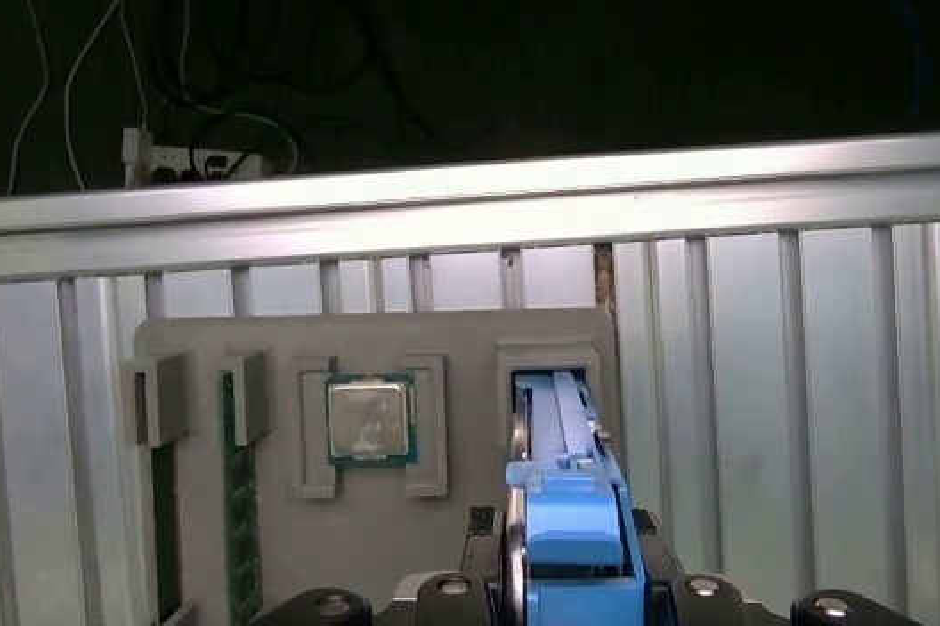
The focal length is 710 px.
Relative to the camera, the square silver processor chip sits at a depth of 289 mm.
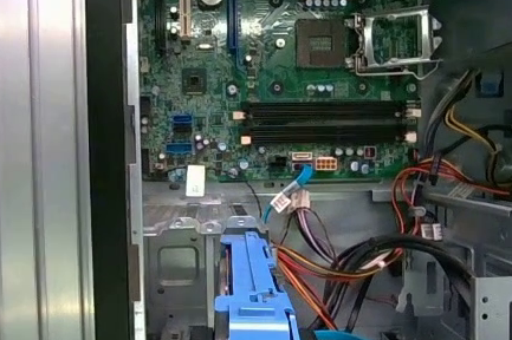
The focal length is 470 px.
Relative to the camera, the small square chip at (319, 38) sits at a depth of 404 mm.
